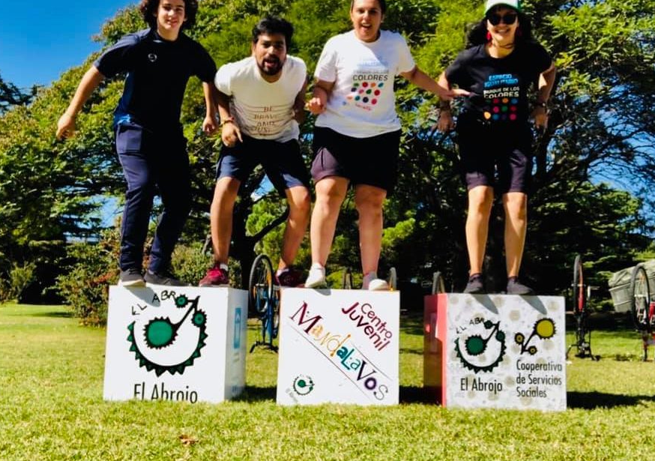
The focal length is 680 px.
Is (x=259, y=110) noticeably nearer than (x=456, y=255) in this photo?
Yes

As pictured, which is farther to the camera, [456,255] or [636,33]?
[456,255]

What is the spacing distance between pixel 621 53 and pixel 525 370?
9.89 m

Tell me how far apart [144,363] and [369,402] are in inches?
48.6

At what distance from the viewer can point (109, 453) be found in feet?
8.11

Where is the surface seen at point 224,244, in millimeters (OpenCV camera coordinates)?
(-643, 89, 4230)

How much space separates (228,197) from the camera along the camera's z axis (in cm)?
414

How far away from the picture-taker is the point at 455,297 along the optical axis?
3.69m

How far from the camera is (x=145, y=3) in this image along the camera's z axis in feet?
13.3

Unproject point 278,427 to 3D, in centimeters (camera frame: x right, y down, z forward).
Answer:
(-21, 86, 295)

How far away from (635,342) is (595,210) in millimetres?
8839

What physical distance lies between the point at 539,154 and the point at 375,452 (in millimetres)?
12721

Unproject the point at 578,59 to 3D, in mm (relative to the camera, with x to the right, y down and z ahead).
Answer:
(4480, -3054, 12123)

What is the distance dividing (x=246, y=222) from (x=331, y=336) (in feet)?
52.9

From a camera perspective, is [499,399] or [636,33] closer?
[499,399]

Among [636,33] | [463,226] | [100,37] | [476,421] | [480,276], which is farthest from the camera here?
[100,37]

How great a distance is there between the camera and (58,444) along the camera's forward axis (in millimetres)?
2585

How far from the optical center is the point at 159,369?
12.0 feet

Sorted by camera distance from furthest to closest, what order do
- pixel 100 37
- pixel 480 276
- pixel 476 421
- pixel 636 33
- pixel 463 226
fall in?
pixel 100 37
pixel 463 226
pixel 636 33
pixel 480 276
pixel 476 421

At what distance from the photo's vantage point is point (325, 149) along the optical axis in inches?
157

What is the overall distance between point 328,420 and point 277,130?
6.14 ft

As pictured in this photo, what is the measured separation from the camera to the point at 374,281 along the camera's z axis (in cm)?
395

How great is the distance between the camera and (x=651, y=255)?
21779mm
